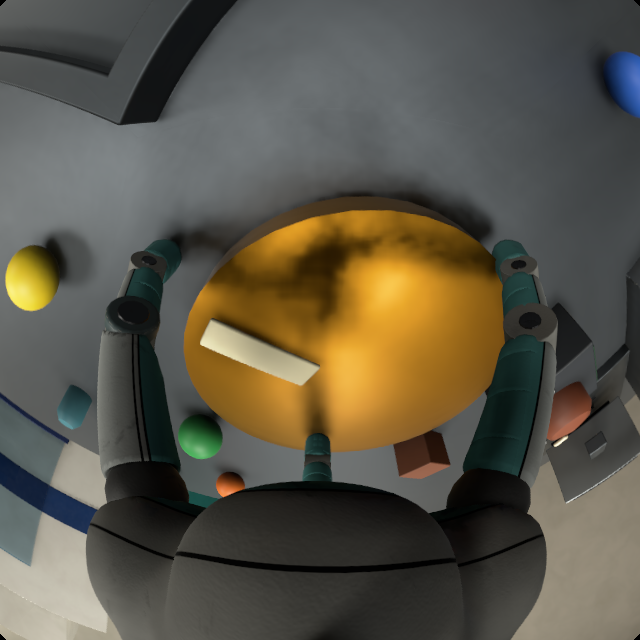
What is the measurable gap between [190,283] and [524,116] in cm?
23.5

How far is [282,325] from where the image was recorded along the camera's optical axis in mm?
139

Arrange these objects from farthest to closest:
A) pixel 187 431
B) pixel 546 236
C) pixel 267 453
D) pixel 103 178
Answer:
pixel 267 453, pixel 187 431, pixel 546 236, pixel 103 178

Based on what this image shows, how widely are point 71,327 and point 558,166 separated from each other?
1.365ft

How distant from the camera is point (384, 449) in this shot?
33.7 centimetres

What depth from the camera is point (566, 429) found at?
16.5 cm

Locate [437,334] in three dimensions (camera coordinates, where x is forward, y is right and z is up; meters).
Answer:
(0.147, 0.068, -0.008)

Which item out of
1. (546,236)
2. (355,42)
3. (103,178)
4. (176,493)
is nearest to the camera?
(176,493)

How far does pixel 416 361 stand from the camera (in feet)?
0.53

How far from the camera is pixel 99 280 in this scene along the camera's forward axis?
153 mm

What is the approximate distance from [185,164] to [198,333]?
0.10m

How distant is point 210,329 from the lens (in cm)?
13.3

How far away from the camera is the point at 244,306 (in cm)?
13.1

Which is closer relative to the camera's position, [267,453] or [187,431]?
[187,431]

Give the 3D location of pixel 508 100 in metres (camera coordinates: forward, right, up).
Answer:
(0.088, 0.105, 0.122)

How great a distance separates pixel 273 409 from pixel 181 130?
0.19 metres

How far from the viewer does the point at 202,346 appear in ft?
0.49

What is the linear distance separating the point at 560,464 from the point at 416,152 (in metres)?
0.56

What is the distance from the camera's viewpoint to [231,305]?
0.13 metres

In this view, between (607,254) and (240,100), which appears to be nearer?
(240,100)

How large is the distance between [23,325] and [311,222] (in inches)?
13.75

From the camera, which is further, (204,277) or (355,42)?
(204,277)

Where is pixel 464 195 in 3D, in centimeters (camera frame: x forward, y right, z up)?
(12.9, 8.3, 7.2)
